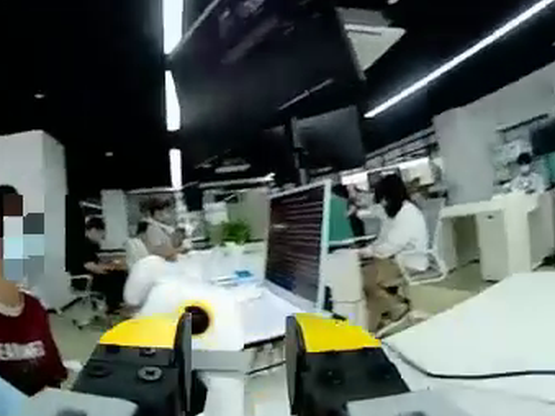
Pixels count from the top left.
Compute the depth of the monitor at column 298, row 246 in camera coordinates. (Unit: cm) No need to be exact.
73 centimeters.
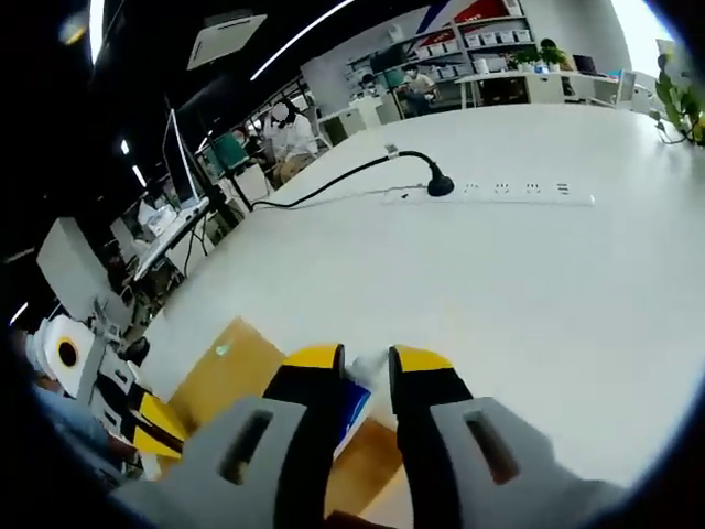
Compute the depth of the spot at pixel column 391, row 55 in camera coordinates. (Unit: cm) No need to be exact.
268 centimeters.
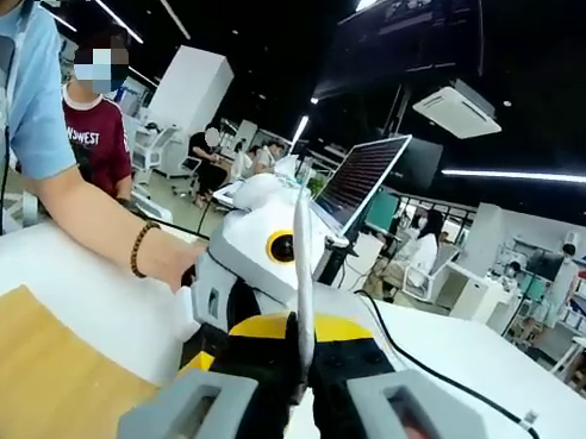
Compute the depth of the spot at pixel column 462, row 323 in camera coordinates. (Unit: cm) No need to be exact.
65 centimeters.
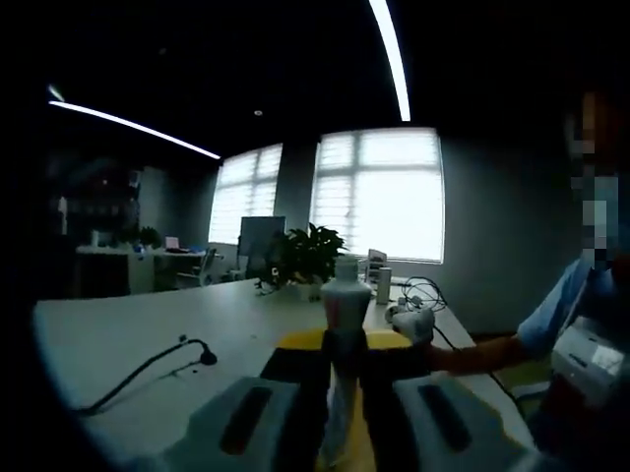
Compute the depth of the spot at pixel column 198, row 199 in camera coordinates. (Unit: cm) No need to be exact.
382 centimeters.
